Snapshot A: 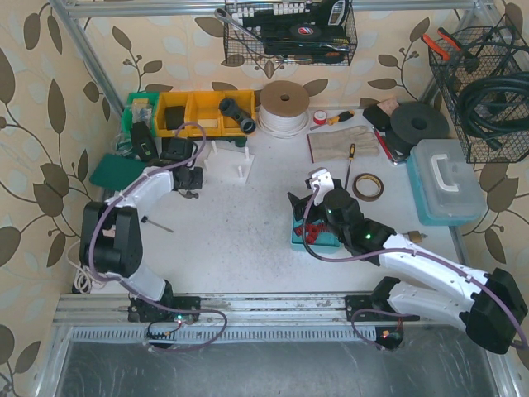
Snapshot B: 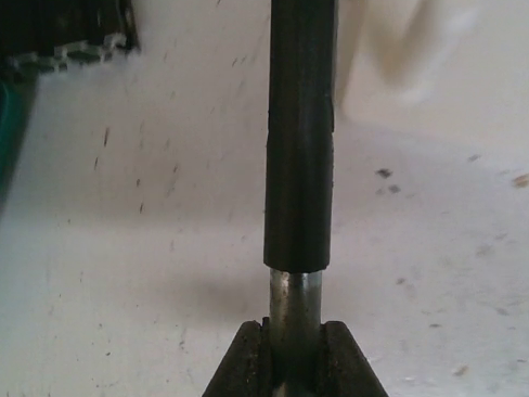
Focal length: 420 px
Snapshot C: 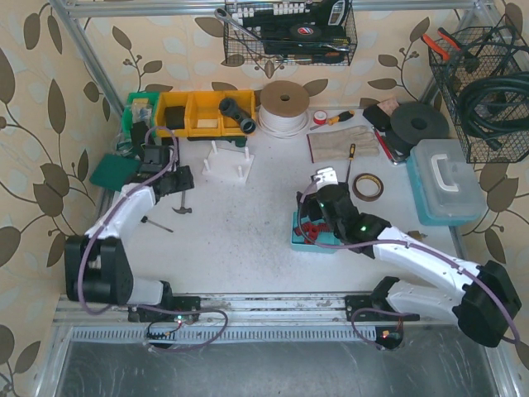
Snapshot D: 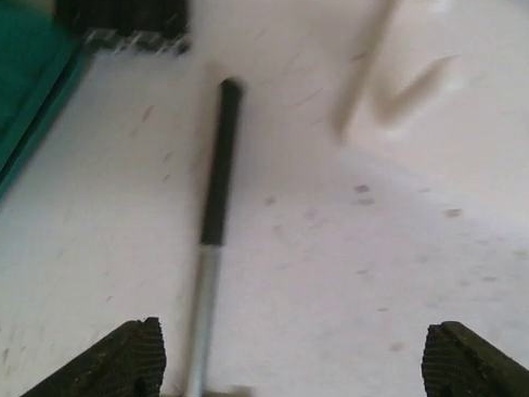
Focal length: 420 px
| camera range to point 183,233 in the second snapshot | 174 millimeters |
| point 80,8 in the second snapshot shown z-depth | 163 millimeters |
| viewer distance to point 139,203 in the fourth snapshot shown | 206 millimeters |
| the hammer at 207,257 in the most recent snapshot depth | 195 millimeters |
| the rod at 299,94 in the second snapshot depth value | 74 millimeters |
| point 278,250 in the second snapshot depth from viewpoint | 79 millimeters |
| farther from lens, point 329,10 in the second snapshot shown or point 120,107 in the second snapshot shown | point 120,107 in the second snapshot shown |
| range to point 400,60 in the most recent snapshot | 218 millimeters |
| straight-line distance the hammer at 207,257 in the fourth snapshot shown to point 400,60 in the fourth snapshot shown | 141 millimeters |
